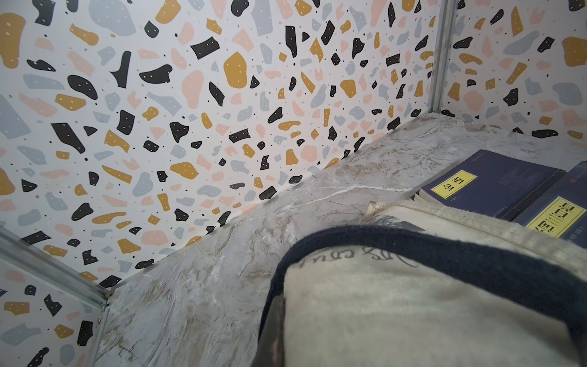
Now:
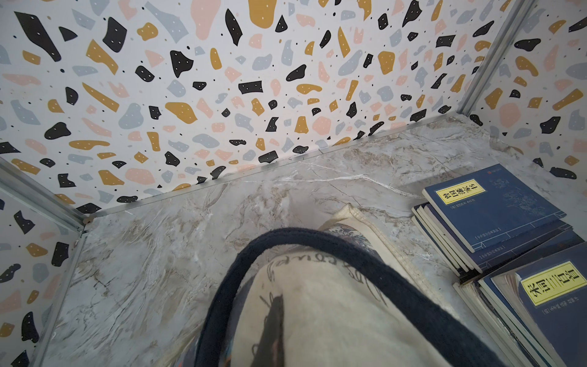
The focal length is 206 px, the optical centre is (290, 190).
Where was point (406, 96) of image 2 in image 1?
[376, 111]
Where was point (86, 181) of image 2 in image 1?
[107, 254]
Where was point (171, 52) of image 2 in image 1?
[170, 124]
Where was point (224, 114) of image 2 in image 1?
[221, 163]
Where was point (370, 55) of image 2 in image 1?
[333, 86]
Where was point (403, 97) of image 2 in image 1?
[374, 112]
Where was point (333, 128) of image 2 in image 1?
[320, 153]
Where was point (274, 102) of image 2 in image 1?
[262, 143]
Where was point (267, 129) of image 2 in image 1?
[261, 168]
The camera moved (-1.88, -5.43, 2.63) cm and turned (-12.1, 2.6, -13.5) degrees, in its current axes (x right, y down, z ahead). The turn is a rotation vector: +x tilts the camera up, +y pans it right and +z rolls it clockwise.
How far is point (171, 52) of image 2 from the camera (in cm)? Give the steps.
In image 1: (170, 124)
Lens distortion: small, but non-square pixels can throw off triangulation
Estimated depth ≈ 37.6 cm
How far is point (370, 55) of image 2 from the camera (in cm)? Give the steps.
In image 1: (333, 86)
Lens distortion: small, but non-square pixels can throw off triangulation
Estimated depth ≈ 49.1 cm
